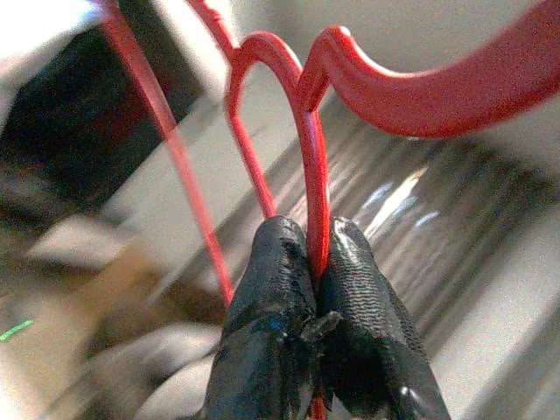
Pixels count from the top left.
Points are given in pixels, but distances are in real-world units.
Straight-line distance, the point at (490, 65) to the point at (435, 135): 1.1 cm.
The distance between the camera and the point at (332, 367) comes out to 6.1 cm.
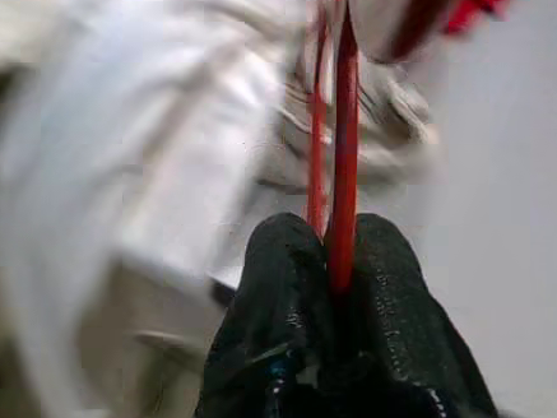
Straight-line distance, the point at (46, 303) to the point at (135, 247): 7.3 cm.
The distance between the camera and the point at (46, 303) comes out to 28.3 cm.
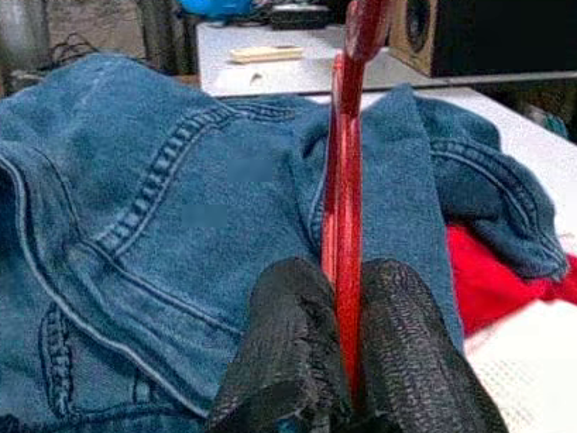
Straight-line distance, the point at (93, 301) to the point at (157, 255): 2.8 cm.
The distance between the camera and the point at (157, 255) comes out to 21.4 cm.
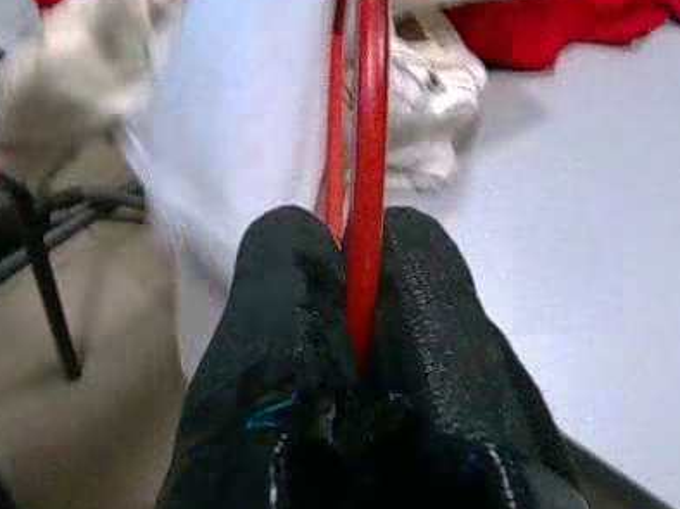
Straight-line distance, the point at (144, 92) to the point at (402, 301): 37.4 cm.
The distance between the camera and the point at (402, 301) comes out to 7.0 cm.
